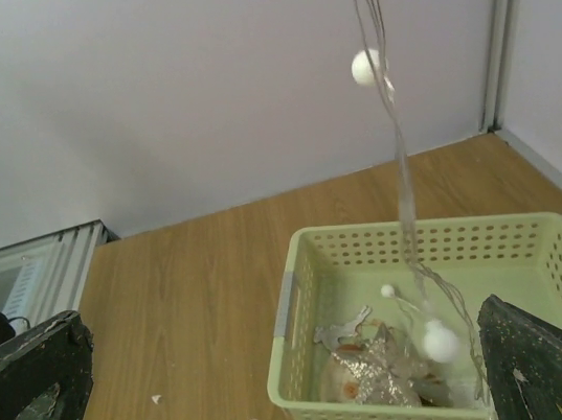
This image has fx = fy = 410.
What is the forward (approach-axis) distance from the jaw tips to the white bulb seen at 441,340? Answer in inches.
roughly 9.2 in
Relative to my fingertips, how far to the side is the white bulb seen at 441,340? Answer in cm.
right by 16.1 cm
